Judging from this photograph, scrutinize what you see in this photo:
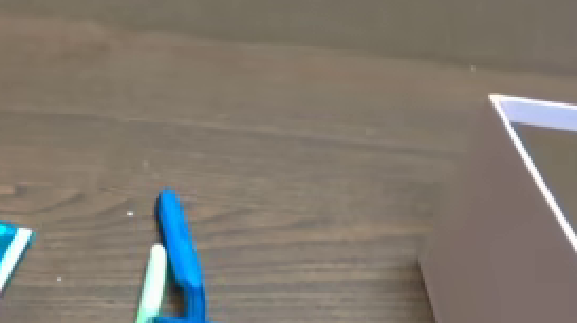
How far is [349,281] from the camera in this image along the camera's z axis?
1.220 feet

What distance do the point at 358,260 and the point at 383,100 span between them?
0.205m

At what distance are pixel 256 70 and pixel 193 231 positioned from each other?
21.9 cm

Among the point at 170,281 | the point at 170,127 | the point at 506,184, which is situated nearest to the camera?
the point at 506,184

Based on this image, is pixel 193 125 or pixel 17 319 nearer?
pixel 17 319

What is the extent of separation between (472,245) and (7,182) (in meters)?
0.254

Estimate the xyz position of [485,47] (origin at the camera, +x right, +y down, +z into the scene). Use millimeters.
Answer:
(166, -97, 648)

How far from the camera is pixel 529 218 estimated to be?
289mm

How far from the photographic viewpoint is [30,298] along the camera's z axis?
0.311m

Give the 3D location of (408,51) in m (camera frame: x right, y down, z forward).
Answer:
(0.102, -0.095, 0.642)

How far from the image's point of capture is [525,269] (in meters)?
0.285

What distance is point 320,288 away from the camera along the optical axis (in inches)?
14.31

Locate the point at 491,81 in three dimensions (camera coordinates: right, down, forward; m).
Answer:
(0.169, -0.066, 0.633)

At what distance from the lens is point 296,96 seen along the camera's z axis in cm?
54.3

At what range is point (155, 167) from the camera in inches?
16.77

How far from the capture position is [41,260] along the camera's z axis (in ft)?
1.098

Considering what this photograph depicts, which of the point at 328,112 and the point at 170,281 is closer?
the point at 170,281

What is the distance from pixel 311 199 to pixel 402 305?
0.094 meters

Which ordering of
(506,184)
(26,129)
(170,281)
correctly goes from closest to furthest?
1. (506,184)
2. (170,281)
3. (26,129)

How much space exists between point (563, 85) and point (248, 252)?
0.395m

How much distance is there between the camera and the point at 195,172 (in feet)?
1.411

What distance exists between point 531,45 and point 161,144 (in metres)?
0.365

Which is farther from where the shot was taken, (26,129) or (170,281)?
(26,129)
